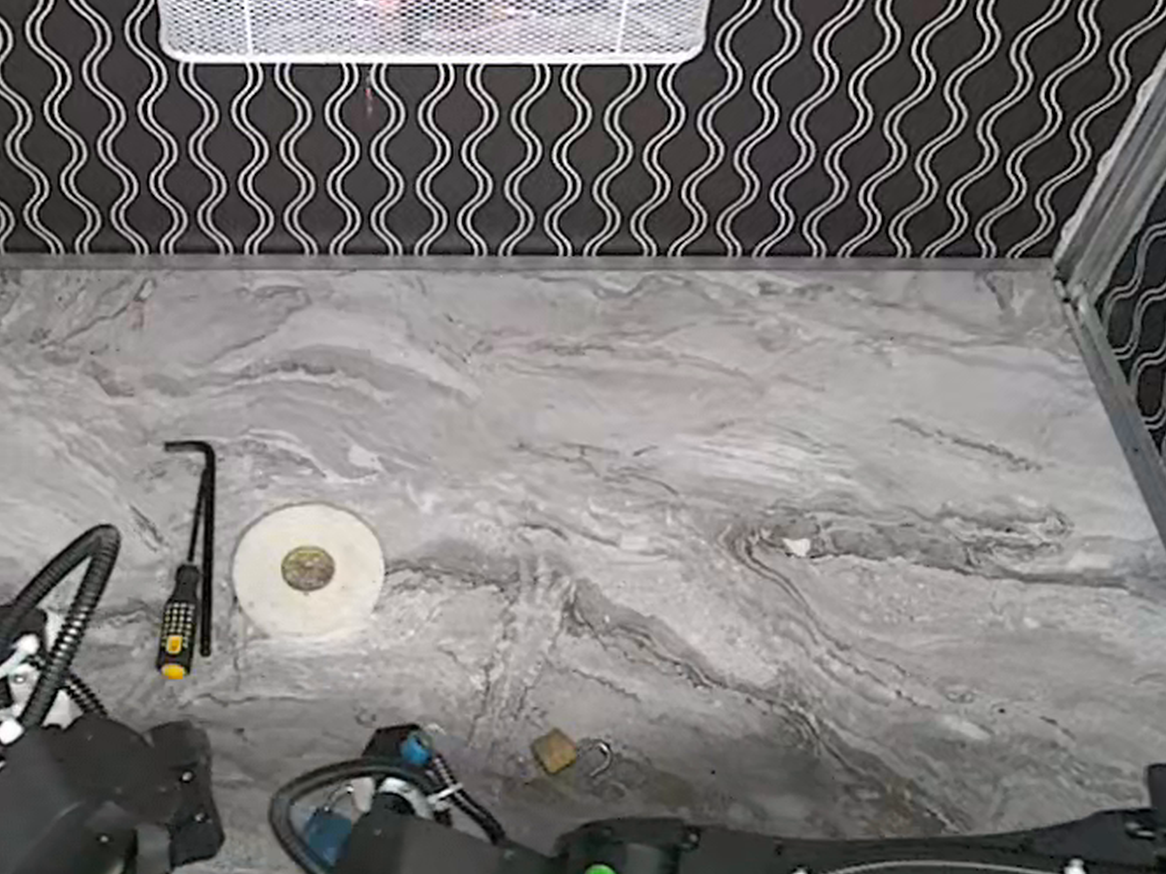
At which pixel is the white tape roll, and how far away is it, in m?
(357, 569), 1.011 m
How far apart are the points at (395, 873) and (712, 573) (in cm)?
51.5
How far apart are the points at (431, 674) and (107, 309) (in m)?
0.461
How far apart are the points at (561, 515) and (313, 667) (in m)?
0.236
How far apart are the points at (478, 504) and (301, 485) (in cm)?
14.6
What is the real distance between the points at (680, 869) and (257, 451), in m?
0.611
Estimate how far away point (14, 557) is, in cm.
102.9
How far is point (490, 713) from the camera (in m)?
0.943
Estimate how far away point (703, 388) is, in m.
1.131
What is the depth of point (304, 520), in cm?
104.9
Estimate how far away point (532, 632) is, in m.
0.988
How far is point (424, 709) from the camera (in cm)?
94.4
